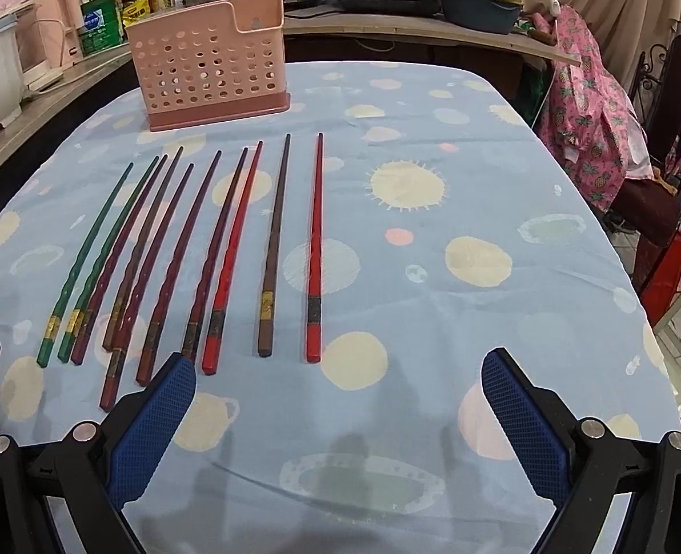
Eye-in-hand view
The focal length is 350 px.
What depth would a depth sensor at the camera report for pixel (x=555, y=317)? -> 7.6 inches.
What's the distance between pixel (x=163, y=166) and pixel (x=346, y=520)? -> 13.4 inches.
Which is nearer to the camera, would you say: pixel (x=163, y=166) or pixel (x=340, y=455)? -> Pixel (x=340, y=455).
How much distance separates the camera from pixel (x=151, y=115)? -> 14.4 inches.
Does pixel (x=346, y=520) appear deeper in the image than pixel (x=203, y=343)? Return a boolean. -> False
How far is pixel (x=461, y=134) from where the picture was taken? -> 13.3 inches.
